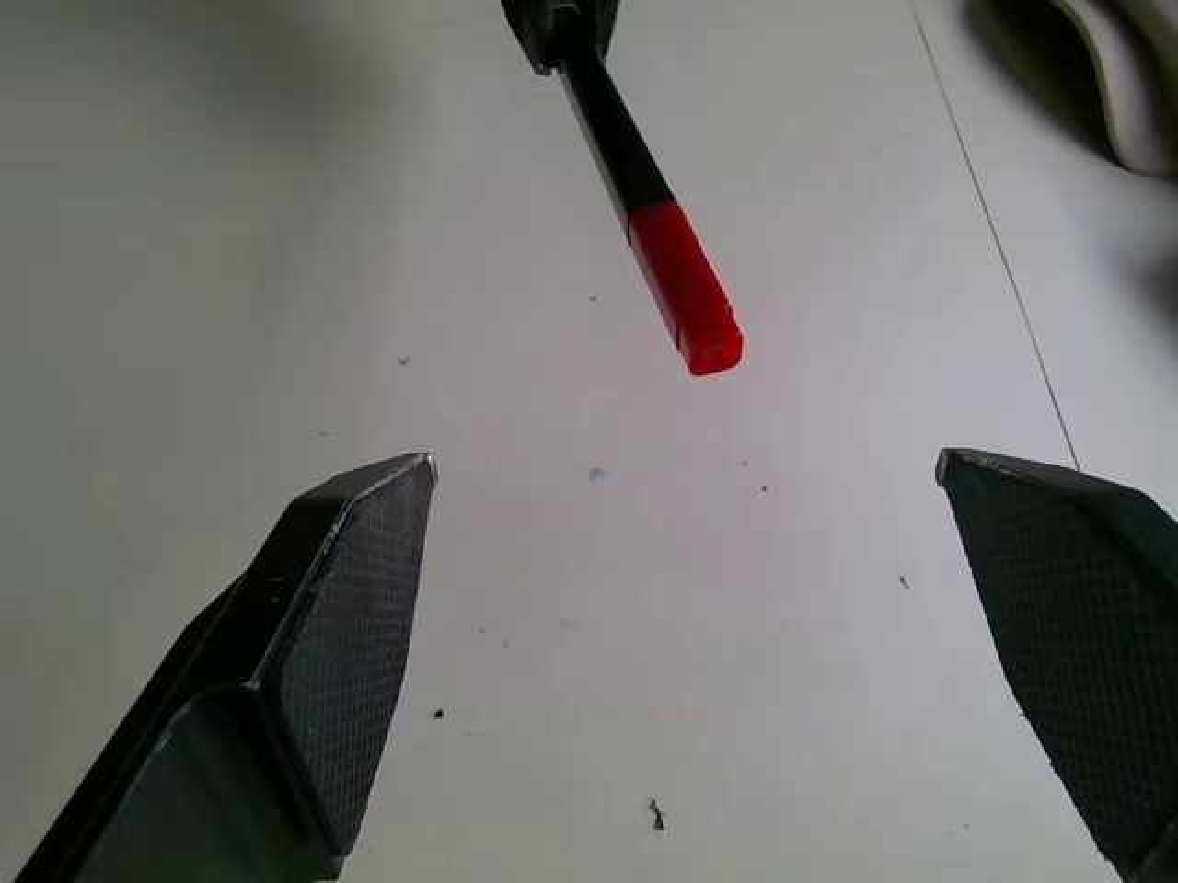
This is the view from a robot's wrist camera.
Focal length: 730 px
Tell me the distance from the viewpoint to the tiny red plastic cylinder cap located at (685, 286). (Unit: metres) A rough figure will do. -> Approximately 0.12 metres
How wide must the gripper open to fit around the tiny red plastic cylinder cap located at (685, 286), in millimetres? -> Approximately 11 millimetres
